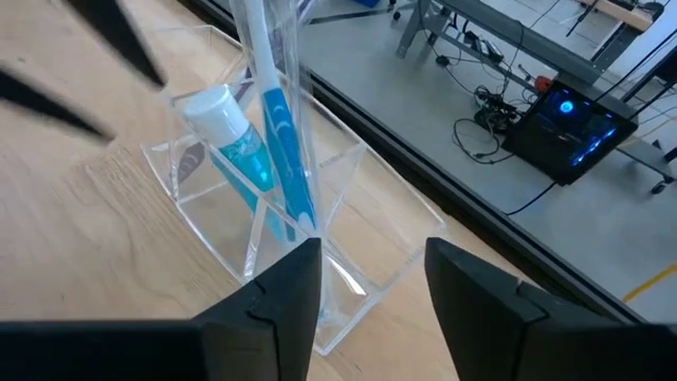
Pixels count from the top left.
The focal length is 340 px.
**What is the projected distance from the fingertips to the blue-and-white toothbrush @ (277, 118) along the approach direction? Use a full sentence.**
Along the gripper's pointing direction, the blue-and-white toothbrush @ (277, 118) lies ahead of the fingertips by 0.023 m.

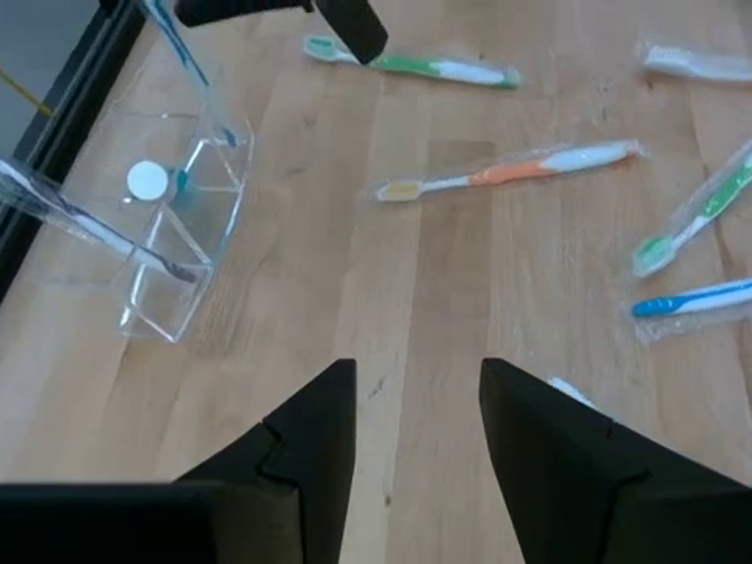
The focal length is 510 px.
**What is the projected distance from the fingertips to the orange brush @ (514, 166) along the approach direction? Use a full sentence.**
Along the gripper's pointing direction, the orange brush @ (514, 166) lies ahead of the fingertips by 0.266 m.

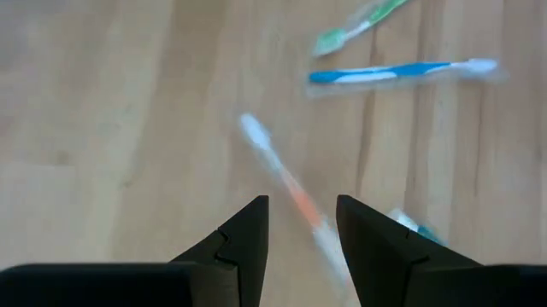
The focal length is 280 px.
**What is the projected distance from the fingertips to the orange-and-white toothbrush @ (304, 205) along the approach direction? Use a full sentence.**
Along the gripper's pointing direction, the orange-and-white toothbrush @ (304, 205) lies ahead of the fingertips by 0.108 m.

